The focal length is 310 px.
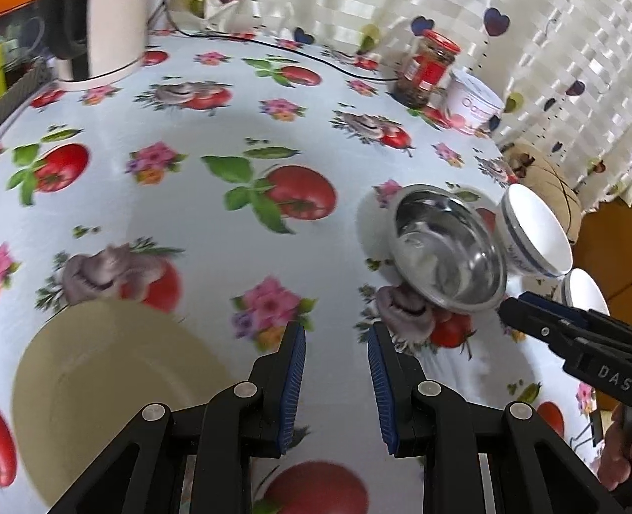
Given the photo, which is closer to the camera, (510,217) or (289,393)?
(289,393)

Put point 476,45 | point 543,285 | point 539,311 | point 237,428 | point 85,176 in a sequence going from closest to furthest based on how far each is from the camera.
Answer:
1. point 237,428
2. point 539,311
3. point 85,176
4. point 543,285
5. point 476,45

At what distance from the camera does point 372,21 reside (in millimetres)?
436

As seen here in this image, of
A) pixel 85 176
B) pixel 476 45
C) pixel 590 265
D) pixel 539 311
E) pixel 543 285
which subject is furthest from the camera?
pixel 590 265

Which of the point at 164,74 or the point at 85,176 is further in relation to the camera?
the point at 164,74

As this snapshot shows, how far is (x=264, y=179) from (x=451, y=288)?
0.654 ft

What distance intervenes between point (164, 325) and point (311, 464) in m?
0.122

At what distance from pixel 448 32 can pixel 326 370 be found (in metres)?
0.622

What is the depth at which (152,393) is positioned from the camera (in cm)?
14.1

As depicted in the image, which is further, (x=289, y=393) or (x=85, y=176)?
(x=85, y=176)

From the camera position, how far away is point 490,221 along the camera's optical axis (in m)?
0.347

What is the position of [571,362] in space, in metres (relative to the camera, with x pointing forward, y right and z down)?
(0.109, 0.129, 0.055)

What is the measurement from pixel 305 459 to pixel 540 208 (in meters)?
0.349

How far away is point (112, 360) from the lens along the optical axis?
13.9 cm

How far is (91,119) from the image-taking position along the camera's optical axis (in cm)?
25.0

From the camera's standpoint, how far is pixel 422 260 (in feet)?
0.893

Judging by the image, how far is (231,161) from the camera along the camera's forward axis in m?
0.271

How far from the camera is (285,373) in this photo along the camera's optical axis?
0.087 m

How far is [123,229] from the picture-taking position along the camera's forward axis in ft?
0.672

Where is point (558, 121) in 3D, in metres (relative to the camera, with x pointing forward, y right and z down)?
(0.597, 0.674, -0.382)

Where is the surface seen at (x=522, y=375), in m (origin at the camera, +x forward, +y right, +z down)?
(0.236, 0.202, 0.119)

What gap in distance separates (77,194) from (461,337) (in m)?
0.360

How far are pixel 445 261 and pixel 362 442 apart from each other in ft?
0.609
